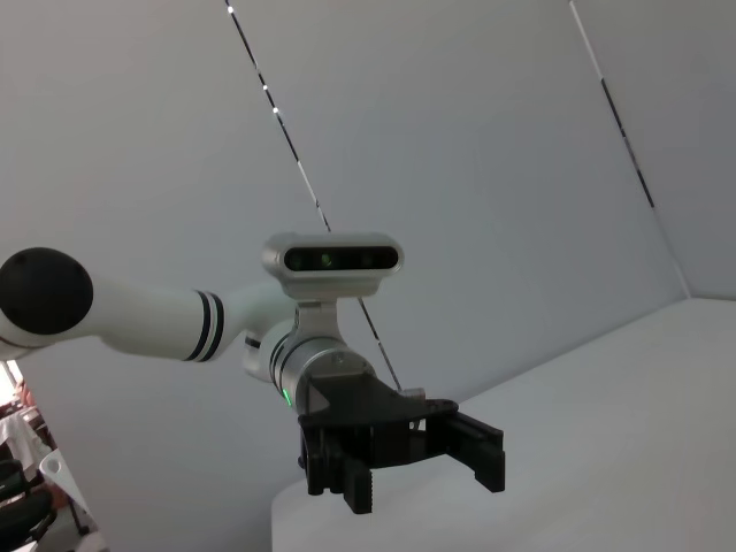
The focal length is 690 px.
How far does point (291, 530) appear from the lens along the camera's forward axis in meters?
0.734

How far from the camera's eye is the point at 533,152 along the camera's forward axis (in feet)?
2.983

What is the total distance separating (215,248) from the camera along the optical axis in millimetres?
850

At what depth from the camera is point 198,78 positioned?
32.90 inches

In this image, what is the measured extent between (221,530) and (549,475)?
44.9 centimetres

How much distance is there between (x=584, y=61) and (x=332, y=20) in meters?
0.330

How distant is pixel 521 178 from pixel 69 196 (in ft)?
1.820

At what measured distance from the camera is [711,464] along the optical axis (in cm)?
52.0

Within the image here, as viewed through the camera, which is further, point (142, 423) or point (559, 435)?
point (142, 423)

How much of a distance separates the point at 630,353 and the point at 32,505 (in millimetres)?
2052

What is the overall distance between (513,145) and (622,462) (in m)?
0.460

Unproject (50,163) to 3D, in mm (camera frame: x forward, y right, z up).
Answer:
(813, -376, 132)

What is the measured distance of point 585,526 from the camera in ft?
1.672

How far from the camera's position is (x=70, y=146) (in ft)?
2.677

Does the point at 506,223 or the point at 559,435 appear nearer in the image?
the point at 559,435

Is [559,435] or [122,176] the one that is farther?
[122,176]

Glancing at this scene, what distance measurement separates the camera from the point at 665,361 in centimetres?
76.0

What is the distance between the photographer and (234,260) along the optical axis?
2.802ft

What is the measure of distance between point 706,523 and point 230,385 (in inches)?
22.27

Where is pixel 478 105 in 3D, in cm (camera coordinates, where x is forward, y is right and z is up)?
(89.4, 13.2, 22.1)

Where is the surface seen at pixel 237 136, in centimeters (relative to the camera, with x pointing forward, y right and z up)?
(84.7, -16.8, 17.2)
